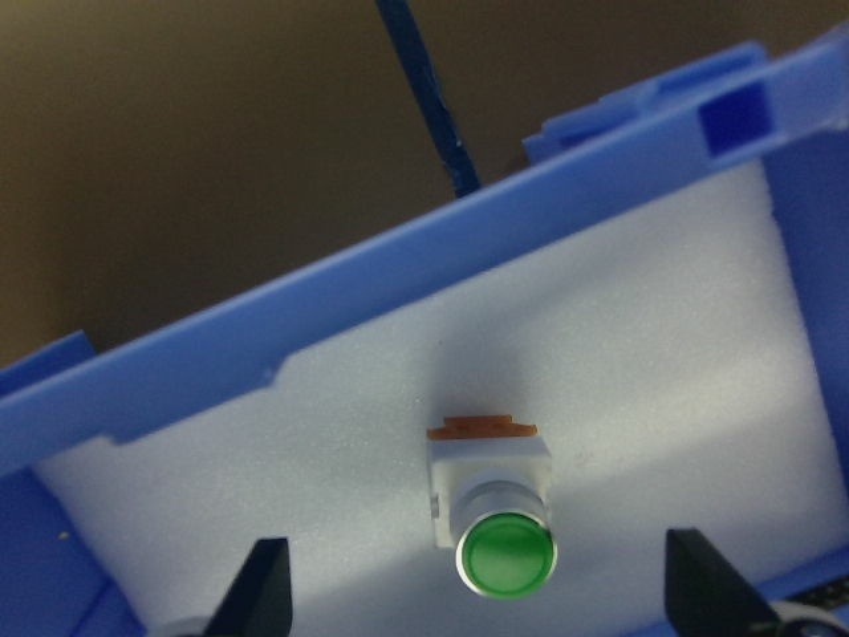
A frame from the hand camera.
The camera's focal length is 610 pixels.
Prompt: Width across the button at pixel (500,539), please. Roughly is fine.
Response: 3 cm

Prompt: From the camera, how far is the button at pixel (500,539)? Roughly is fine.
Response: 17 cm

